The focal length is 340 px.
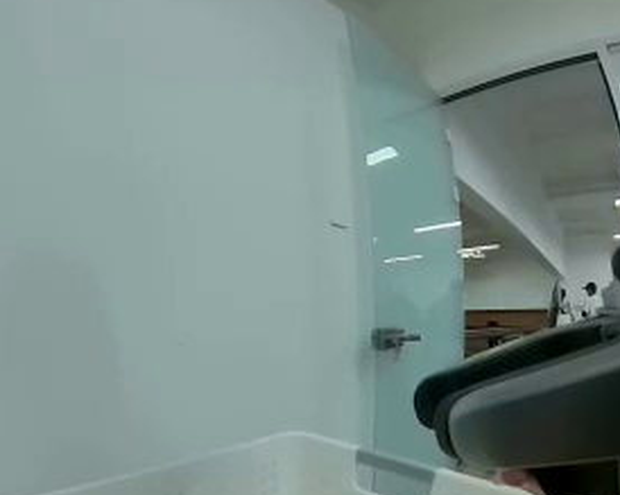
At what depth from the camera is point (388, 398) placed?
1177 mm

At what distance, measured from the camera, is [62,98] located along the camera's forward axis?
68.2 cm

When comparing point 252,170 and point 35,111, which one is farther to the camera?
point 252,170

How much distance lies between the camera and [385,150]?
1452 mm

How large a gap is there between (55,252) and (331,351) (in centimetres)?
86.4

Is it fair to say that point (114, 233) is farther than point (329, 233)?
No

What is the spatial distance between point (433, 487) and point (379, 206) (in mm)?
1174

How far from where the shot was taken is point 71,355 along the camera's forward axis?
578 millimetres

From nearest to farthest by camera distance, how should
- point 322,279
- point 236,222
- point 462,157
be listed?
point 236,222 < point 322,279 < point 462,157

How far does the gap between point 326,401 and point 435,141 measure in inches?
56.89

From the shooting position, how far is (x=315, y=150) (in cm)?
124.2

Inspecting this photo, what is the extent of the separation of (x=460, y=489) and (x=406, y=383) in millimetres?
1155

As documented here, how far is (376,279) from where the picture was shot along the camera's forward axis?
1252 mm

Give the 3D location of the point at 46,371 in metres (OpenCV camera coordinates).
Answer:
(-0.527, 0.215, 0.533)

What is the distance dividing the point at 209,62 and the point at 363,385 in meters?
1.193

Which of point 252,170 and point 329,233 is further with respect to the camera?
point 329,233

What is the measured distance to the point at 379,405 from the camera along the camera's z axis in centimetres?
113.5

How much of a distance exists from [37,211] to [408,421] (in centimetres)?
141.9

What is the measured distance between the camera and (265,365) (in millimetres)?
921

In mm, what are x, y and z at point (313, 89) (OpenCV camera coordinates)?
(19, -589, 1306)

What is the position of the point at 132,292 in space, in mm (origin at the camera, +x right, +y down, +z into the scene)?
(-395, 84, 706)

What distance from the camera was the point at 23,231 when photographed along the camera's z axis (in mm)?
574

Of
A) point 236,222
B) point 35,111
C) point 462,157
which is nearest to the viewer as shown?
point 35,111
